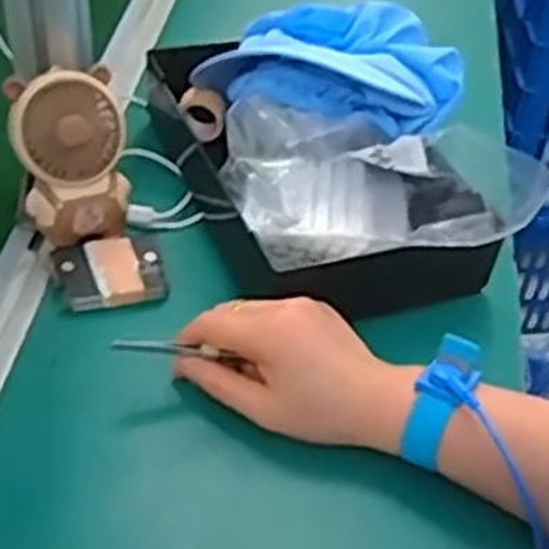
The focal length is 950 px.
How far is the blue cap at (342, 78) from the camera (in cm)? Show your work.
Endpoints: (202, 62), (451, 113)
Real size ≈ 17.8 cm
Size in the image = √((451 - 202)² + (113 - 62)²) = 254 px
Distance = focal length × real size / size in the image = 950 × 17.8 / 254 = 66.6 cm
